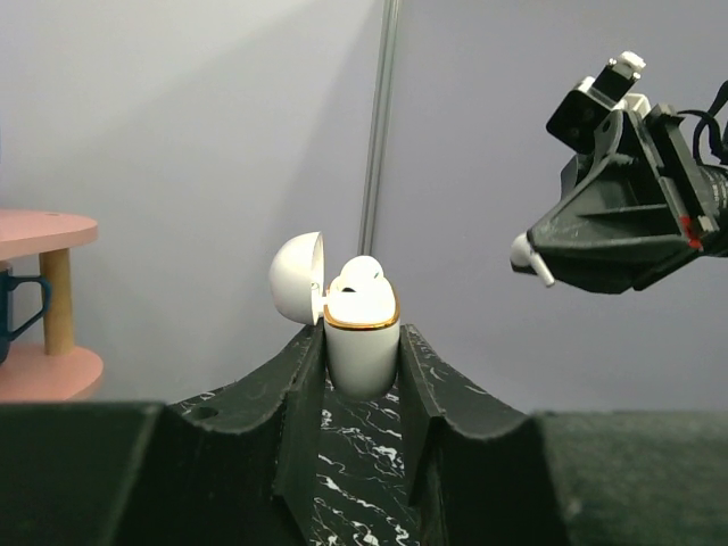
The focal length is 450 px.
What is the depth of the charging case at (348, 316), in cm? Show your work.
Real span ≈ 5.1 cm
Edge pixels: (291, 239), (394, 379)
Span in the image = √((394 − 291)² + (379 − 239)²) = 174 px
Depth = focal length × real span / span in the image = 450 × 5.1 / 174 = 13.2 cm
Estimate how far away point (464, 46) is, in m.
0.912
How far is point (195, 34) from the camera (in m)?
0.675
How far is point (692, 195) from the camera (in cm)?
24.4
